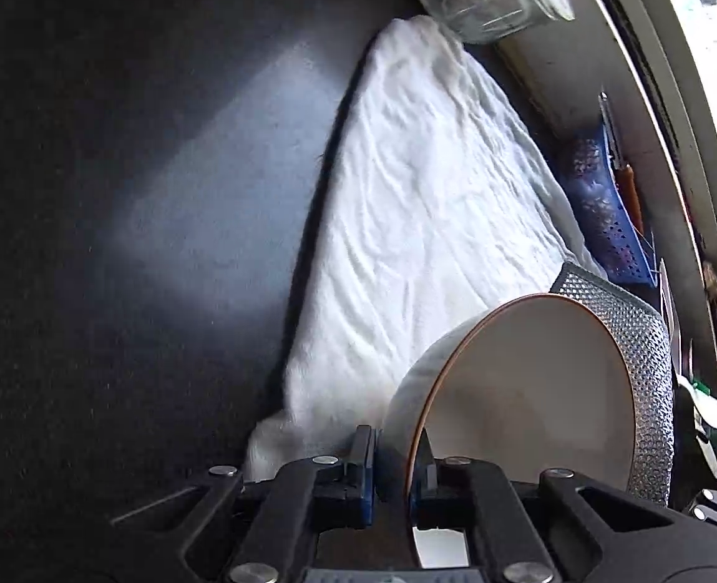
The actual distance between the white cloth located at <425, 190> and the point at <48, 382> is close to 6.9 inches.
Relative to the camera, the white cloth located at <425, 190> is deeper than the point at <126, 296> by 4.0 inches.
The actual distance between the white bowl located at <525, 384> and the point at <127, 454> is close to 5.6 inches.
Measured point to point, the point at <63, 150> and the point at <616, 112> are 16.7 inches apart.
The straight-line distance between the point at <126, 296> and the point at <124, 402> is 1.1 inches.
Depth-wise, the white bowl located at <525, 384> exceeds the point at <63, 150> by 2.6 inches.
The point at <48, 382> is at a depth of 3.7 inches.
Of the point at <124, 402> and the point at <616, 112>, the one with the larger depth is the point at <616, 112>.
